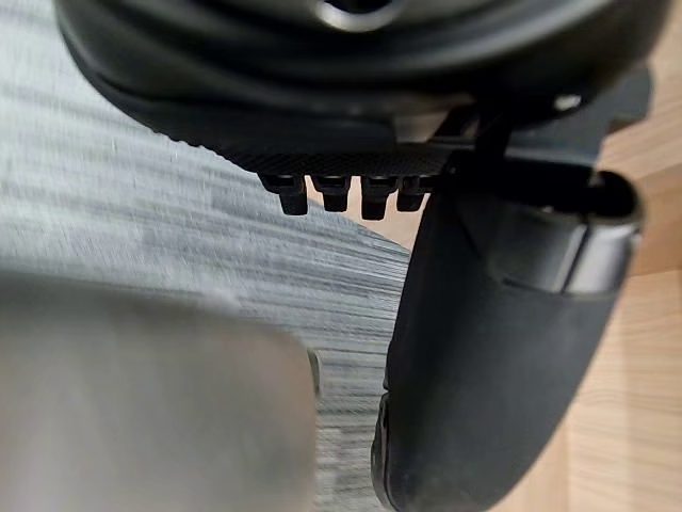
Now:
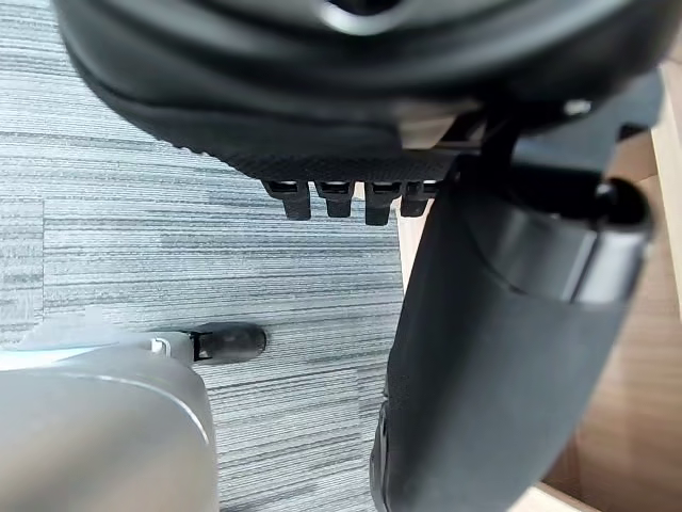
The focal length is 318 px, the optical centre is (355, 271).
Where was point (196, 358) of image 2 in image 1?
hidden
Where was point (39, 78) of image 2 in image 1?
[48, 33]
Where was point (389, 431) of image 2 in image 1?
on the gripper
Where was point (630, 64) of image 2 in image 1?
on the gripper
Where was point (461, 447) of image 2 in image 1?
moved
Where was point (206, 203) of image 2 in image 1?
[207, 207]
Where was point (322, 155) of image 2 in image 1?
on the gripper
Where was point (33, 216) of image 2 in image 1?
out of view
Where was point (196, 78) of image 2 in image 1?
on the gripper
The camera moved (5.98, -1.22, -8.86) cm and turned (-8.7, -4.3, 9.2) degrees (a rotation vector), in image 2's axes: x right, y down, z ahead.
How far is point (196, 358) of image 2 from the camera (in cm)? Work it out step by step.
Match in image 1: hidden, so can't triangulate
Depth by eye ≈ 50.8 cm
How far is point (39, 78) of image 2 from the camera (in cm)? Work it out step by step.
Match in image 1: (48, 33)
Lens distortion: too large to triangulate
Depth by eye ≈ 49.2 cm
